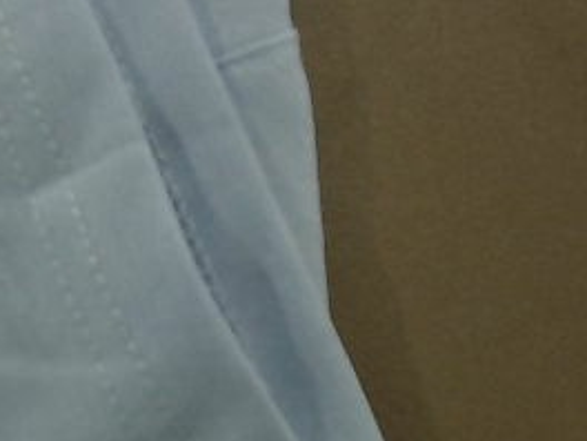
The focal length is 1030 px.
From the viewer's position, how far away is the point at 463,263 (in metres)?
0.15

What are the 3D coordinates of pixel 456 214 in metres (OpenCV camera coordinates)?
(0.024, -0.001, 0.153)

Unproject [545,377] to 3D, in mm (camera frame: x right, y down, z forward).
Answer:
(36, 23, 150)

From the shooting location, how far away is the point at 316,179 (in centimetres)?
15.2

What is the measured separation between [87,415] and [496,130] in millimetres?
73

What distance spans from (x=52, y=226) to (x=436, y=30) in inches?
2.51

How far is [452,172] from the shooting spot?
0.15 metres

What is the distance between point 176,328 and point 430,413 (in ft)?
0.13

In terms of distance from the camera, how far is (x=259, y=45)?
152 millimetres

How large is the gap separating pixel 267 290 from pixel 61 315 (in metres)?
0.03

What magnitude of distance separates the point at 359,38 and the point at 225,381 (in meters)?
0.06

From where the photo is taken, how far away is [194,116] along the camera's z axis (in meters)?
0.15

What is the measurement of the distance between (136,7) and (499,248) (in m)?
0.06

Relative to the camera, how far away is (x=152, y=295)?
145mm

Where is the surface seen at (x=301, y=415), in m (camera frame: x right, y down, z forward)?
(0.001, 0.027, 0.143)

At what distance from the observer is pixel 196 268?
146 mm

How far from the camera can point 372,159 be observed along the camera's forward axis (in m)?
0.15

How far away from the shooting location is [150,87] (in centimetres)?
15.0
